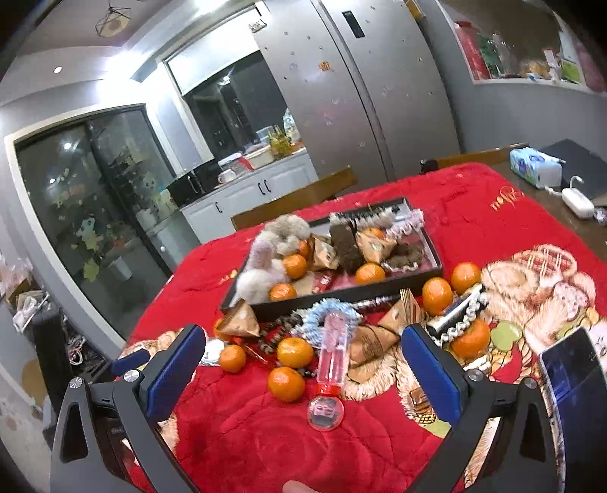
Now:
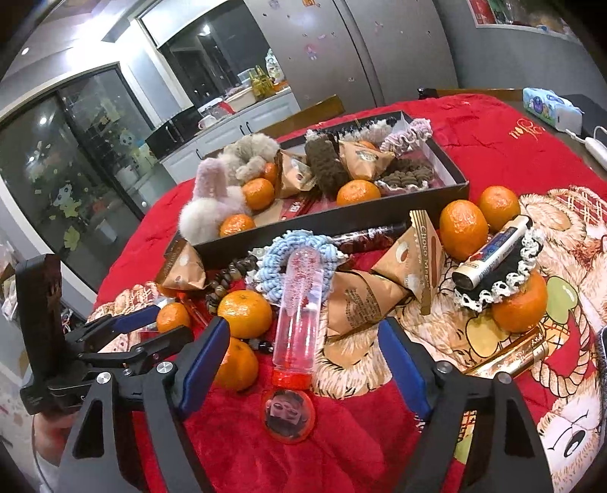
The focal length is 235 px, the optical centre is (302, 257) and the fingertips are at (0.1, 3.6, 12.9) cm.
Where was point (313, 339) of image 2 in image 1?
[342, 366]
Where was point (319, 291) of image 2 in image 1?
[345, 337]
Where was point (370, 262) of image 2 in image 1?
[376, 319]
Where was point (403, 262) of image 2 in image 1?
[396, 319]
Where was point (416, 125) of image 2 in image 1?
[412, 217]
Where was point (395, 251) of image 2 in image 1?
[391, 313]
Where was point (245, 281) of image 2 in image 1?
[291, 332]
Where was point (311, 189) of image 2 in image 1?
[336, 268]
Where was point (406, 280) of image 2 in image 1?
[398, 330]
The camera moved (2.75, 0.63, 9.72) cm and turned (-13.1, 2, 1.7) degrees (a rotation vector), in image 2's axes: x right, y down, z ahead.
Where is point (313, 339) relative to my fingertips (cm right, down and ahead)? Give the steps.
In image 1: (342, 366)
Lens distortion: too large to triangulate
Estimated depth: about 13.6 cm
Right of the camera: about 0.7 cm
Down from the camera: about 4.9 cm
Offset = (right, down, depth) - fingertips = (0.7, 4.9, 13.6) - (0.1, 3.6, 12.9) = (0.6, 1.3, 0.7) cm
Is that point where the fingertips would close? maybe
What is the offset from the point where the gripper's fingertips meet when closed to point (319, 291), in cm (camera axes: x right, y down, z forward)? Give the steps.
In image 1: (345, 337)
Lens distortion: too large to triangulate
Estimated depth: about 14.9 cm
Right of the camera = (x - centre x) * depth / focal length = (319 - 302) * 14.9 / 235 = 1.1 cm
Down from the camera = (y - centre y) * depth / focal length = (291 - 257) * 14.9 / 235 = 2.2 cm
Offset = (right, down, depth) - fingertips = (1.1, 2.2, 14.9) - (0.1, 3.6, 12.9) = (1.0, -1.4, 2.0) cm
Is that point where the fingertips would close? no
